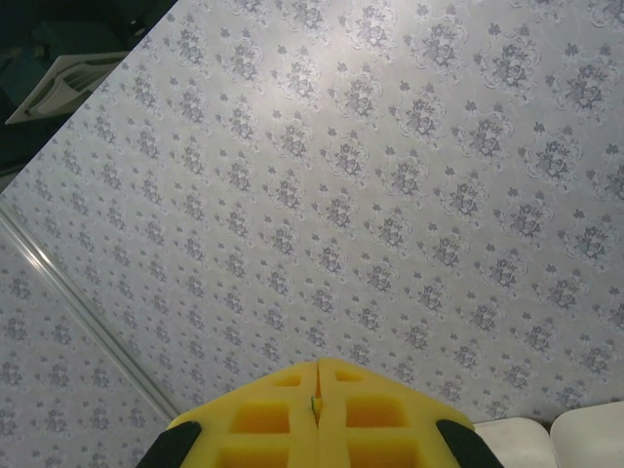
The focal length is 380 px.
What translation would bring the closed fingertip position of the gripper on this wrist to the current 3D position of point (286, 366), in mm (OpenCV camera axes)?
(-57, 235, 686)

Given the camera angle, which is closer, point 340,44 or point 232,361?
point 340,44

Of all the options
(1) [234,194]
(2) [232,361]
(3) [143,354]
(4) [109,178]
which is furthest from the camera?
(3) [143,354]

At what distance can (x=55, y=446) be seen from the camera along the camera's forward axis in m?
0.742

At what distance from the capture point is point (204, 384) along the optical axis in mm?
889

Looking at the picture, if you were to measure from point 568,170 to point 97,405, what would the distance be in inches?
38.84

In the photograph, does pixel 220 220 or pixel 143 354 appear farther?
pixel 143 354

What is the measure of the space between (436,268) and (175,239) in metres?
0.471

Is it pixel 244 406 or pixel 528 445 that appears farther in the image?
pixel 528 445

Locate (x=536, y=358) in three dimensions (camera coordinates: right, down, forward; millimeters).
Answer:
(358, 198, 604)

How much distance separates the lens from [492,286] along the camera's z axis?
22.59 inches

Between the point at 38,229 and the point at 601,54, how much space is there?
102.3cm

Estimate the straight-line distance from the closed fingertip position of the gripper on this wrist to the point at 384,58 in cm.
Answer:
47.9

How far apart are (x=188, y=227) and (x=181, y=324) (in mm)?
245

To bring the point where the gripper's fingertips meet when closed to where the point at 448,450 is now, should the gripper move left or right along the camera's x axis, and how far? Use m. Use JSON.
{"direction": "right", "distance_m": 0.018}

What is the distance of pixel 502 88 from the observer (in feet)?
1.511

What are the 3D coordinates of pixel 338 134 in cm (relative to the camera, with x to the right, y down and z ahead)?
(3.6, -14.4, 54.5)

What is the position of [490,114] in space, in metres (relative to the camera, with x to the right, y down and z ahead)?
(0.224, -0.151, 0.476)

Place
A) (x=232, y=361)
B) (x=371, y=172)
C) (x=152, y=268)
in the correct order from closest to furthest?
(x=371, y=172) < (x=152, y=268) < (x=232, y=361)

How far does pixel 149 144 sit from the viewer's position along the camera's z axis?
64.7 centimetres

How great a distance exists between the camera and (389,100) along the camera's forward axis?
505 millimetres

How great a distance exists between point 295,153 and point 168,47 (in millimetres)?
247

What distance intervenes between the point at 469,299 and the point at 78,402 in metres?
0.814

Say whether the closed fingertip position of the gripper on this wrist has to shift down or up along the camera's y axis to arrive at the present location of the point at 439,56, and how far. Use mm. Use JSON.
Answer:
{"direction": "up", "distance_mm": 255}

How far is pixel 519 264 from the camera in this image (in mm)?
547

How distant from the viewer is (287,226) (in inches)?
25.06

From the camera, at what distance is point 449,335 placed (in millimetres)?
634
